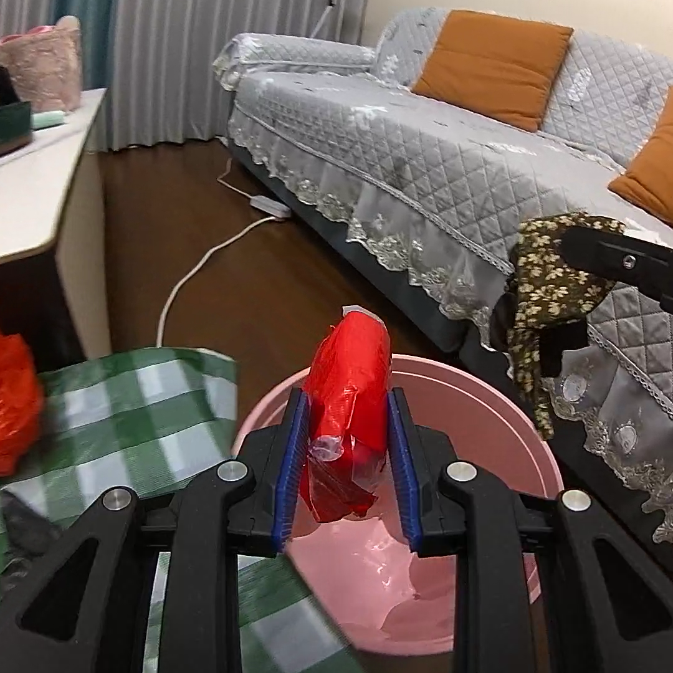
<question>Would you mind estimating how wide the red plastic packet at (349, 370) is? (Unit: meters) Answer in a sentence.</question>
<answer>A gripper closing on the red plastic packet at (349, 370) needs an opening of about 0.022 meters.</answer>
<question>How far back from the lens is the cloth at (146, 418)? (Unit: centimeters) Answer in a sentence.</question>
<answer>Seen from the camera, the cloth at (146, 418) lies at a depth of 20.9 centimeters.</answer>
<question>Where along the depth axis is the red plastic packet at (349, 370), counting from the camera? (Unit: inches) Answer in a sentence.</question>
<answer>Looking through the camera, the red plastic packet at (349, 370) is about 4.5 inches away.</answer>
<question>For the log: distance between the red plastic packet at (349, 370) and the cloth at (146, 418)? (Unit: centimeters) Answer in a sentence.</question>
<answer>The red plastic packet at (349, 370) and the cloth at (146, 418) are 16.6 centimeters apart.</answer>
